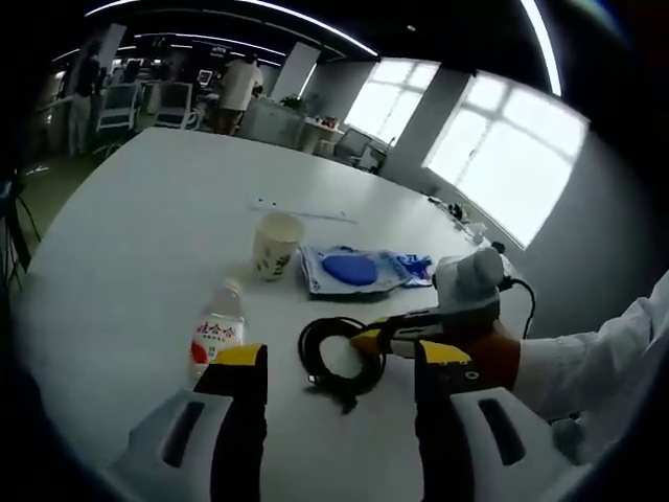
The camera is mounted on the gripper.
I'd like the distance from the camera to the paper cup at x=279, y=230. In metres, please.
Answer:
Approximately 0.296 m.
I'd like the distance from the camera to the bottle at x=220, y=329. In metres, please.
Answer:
Approximately 0.160 m.
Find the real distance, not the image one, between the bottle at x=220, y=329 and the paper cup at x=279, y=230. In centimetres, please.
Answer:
Just about 16.7 cm.
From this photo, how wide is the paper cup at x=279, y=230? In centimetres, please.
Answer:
I'd put it at 5.2 cm.
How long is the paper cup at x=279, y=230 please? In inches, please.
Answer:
3.7 in end to end.
